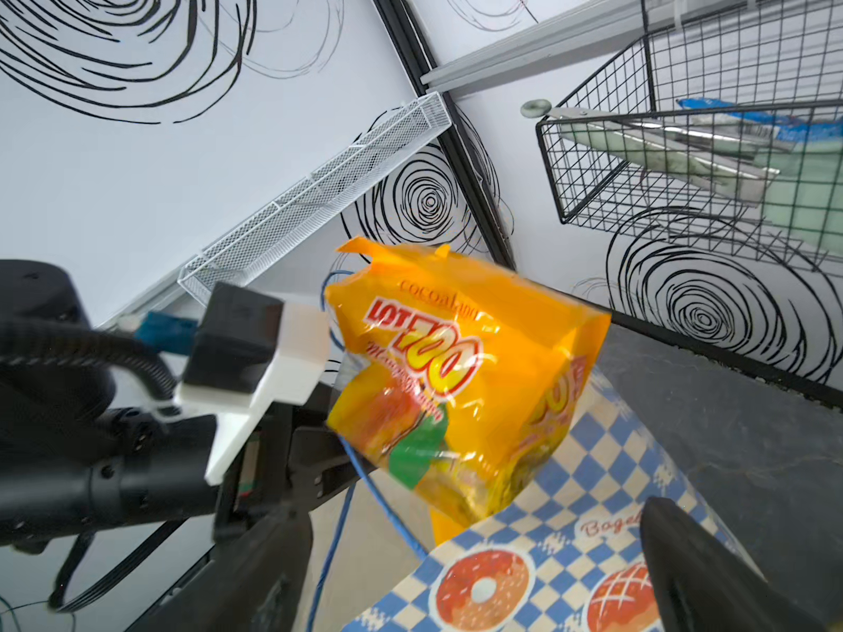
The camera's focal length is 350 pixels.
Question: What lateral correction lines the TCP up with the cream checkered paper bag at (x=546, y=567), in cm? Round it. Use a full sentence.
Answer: Laterally, the cream checkered paper bag at (x=546, y=567) lies away from the gripper tips by 4 cm to the right.

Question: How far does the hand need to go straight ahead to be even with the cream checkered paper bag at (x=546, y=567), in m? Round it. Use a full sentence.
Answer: Looking down the gripper's axis, the fingertips are behind the cream checkered paper bag at (x=546, y=567) by 0.04 m.

